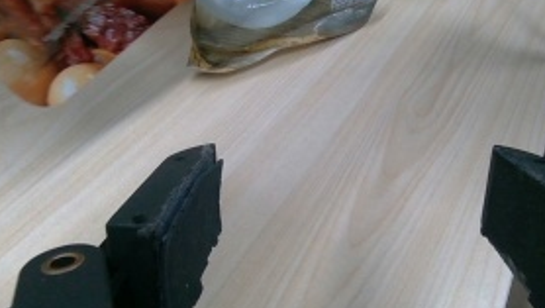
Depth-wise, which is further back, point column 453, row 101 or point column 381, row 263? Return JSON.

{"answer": "point column 453, row 101"}

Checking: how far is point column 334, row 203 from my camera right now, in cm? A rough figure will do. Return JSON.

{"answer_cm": 20}

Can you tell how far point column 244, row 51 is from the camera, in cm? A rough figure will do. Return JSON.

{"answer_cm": 26}

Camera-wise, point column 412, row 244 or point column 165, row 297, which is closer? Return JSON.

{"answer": "point column 165, row 297"}

